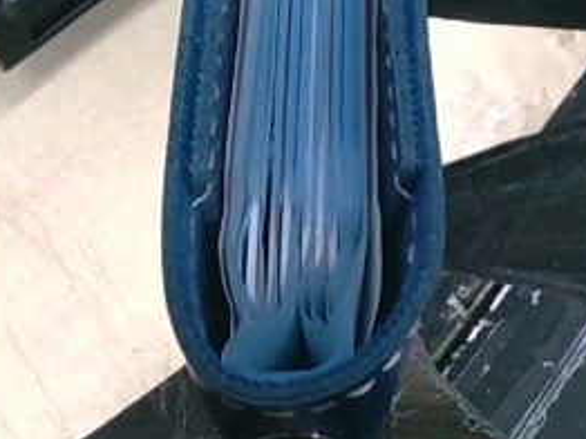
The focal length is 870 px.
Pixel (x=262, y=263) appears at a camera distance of 0.069 m.
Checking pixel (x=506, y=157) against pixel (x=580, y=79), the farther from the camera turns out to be pixel (x=580, y=79).
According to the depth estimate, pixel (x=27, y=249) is 0.370 m from the camera.
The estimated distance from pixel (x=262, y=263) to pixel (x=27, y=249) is 0.319 m.
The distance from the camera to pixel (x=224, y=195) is 0.071 m.
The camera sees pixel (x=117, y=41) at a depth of 0.377 m.
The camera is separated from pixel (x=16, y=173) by 0.365 m.
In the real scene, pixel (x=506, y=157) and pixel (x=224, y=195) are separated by 0.044 m, point to point.
